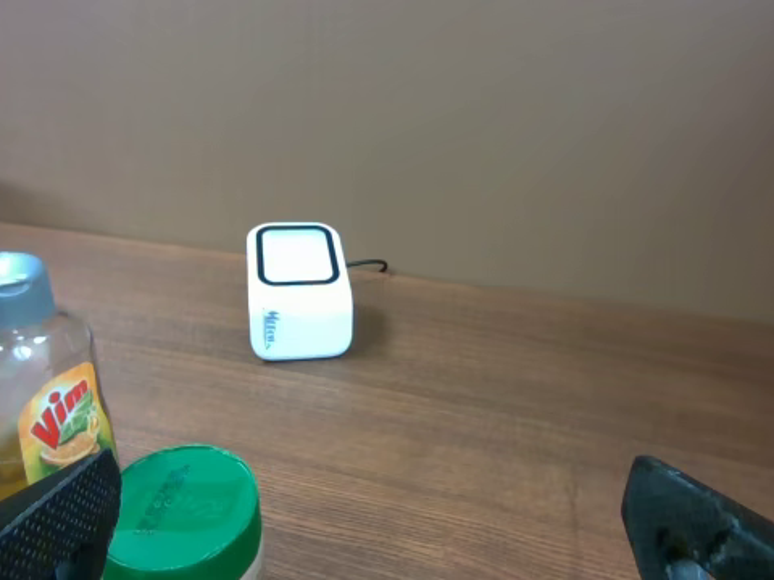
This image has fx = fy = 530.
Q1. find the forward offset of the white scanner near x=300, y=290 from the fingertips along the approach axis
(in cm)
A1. 33.5 cm forward.

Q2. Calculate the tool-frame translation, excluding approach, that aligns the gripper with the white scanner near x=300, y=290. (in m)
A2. The gripper should go 0.064 m left and 0.117 m down.

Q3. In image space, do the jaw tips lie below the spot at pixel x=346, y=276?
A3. Yes.

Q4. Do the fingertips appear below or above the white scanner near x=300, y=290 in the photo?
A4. In the photo, the fingertips are below the white scanner near x=300, y=290.

